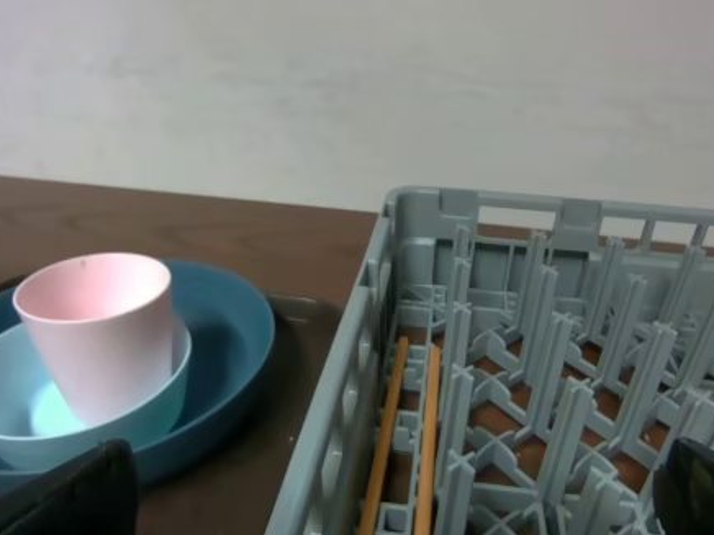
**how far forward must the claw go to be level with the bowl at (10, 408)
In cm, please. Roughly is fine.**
17

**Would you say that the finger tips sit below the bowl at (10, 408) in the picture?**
yes

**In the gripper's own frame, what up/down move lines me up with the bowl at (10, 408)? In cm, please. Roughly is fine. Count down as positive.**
11

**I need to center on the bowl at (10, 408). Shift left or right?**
left

